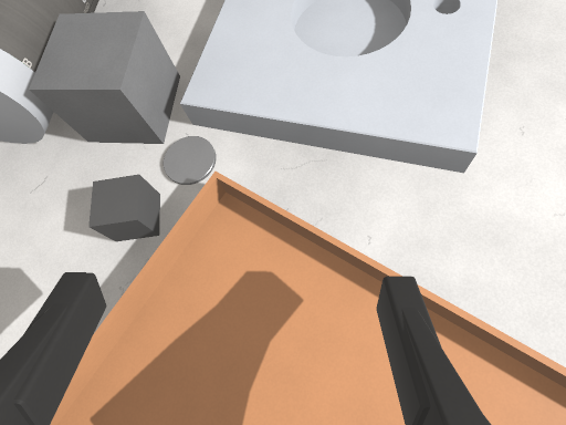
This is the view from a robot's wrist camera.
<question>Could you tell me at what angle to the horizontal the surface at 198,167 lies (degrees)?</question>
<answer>0</answer>
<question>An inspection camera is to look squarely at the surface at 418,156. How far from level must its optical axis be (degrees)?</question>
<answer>0</answer>
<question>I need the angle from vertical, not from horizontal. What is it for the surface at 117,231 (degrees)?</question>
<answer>0</answer>
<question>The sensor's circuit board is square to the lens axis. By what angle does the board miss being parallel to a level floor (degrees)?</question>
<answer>23</answer>
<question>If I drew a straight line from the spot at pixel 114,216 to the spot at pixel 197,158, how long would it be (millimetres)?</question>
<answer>41</answer>
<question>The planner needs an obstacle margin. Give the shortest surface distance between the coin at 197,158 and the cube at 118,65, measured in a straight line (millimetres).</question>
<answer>5</answer>
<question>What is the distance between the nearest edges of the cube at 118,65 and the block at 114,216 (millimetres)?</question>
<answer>24</answer>
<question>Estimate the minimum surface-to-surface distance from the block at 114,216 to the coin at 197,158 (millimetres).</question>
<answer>7</answer>
